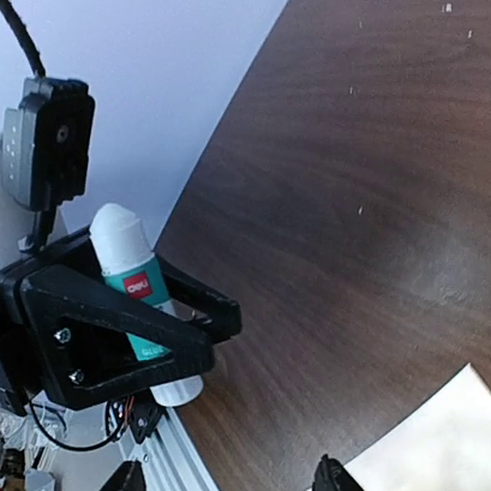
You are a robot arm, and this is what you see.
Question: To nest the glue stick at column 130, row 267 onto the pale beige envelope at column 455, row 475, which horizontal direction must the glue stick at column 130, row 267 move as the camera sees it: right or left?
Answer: right

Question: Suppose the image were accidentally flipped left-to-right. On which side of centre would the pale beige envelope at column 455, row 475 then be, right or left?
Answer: left

